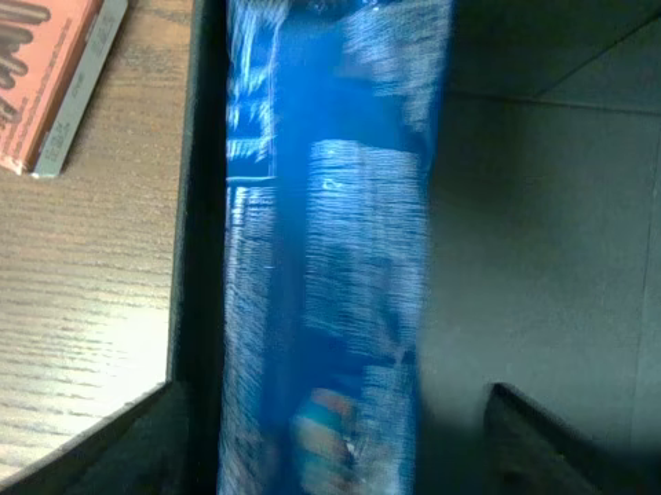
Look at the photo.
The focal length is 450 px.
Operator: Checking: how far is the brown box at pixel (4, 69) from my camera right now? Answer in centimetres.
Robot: 14.9
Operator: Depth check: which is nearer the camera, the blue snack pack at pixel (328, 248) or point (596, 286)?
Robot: blue snack pack at pixel (328, 248)
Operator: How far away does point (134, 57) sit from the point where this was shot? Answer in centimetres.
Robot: 17.7
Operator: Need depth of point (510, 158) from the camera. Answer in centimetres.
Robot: 18.2
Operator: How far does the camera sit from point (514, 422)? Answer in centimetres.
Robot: 7.7
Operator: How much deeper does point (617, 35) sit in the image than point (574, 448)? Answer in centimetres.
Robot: 6.0
